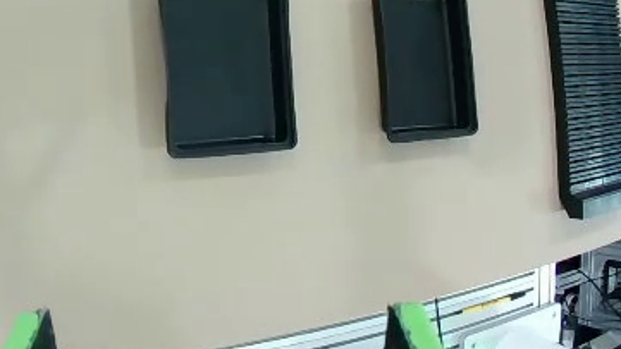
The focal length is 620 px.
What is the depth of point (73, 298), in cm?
59.0
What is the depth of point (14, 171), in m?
0.573
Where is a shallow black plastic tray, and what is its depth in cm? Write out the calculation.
Position in the image: (226, 14)
Opposite edges: (166, 63), (289, 56)
Size in pixels = √((289 - 166)² + (63 - 56)²) = 123 px
Physical size ≈ 12.9 cm
Depth = focal length · physical size / size in pixels = 620 · 12.9 / 123 = 65.0 cm
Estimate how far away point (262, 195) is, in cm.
66.1
